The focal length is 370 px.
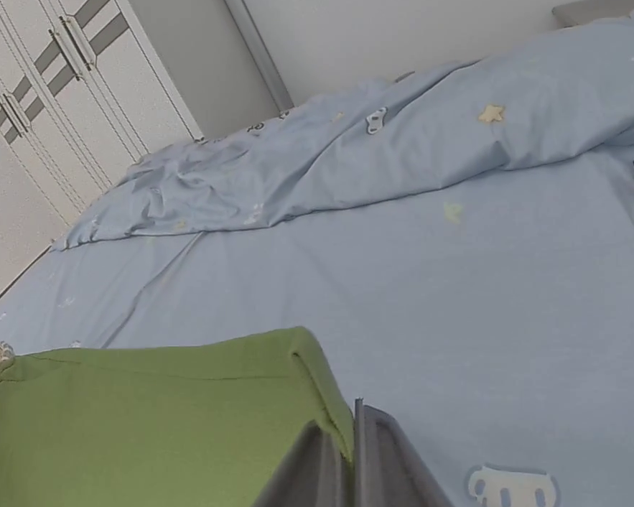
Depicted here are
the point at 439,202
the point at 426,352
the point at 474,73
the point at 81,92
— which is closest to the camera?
the point at 426,352

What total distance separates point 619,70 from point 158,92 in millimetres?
1324

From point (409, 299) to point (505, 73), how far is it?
36.4cm

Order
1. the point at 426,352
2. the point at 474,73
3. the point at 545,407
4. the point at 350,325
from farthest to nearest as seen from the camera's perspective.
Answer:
the point at 474,73 > the point at 350,325 > the point at 426,352 > the point at 545,407

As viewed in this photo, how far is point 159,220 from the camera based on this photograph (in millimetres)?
759

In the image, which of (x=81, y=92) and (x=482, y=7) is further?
(x=81, y=92)

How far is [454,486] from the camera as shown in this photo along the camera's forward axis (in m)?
0.19

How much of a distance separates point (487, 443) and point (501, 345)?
0.244 feet

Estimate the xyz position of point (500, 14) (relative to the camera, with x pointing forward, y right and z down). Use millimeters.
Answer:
(1044, 634, -823)

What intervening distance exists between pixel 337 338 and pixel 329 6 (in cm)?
138.7

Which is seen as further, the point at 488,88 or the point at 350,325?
the point at 488,88

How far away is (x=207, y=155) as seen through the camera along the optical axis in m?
0.88

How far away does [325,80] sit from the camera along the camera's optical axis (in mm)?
1486

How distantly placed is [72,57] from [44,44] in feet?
0.63

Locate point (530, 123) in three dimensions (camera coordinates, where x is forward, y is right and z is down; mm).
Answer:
(376, 249, -150)

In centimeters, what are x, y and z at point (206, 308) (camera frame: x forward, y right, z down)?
(45.5, -13.8, 6.9)

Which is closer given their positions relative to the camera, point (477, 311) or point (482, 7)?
point (477, 311)

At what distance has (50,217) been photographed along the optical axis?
2.15 metres

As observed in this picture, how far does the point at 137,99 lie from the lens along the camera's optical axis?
4.093 feet

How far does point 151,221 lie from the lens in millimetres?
776

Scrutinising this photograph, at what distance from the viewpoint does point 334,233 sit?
1.523 feet

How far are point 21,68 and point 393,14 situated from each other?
1693mm

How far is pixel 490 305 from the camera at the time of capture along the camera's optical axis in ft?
0.92
